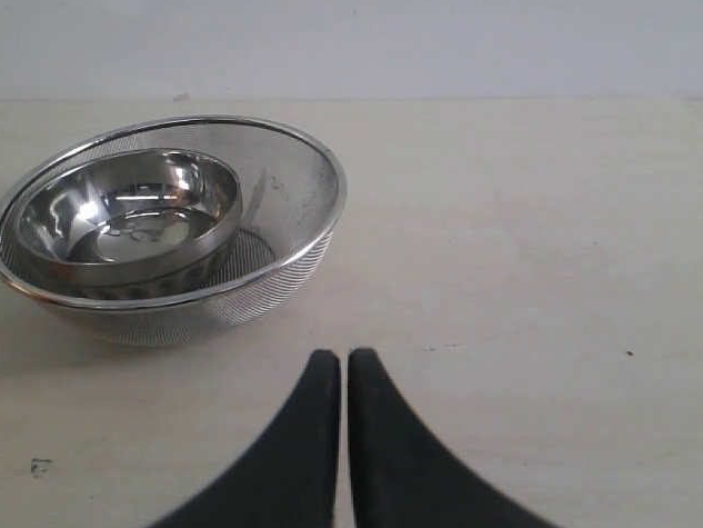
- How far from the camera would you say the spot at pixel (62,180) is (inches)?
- 14.8 in.
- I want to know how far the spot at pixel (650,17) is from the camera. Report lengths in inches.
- 22.7 in.
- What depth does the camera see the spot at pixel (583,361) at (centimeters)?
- 33.8 cm.
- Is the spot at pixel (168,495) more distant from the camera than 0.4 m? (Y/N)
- N.
